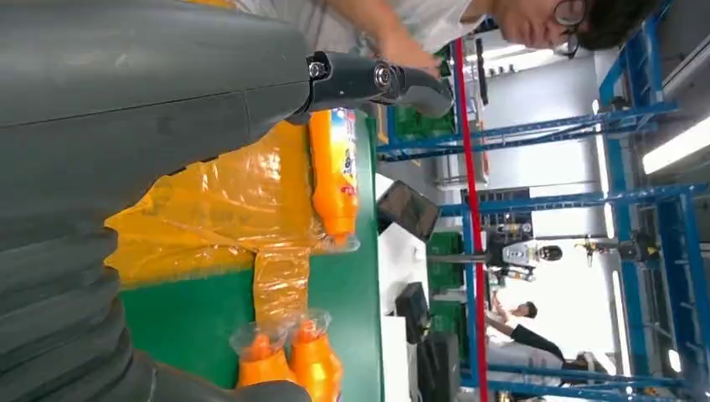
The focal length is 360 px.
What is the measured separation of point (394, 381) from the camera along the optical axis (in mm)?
883

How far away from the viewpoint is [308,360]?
480mm
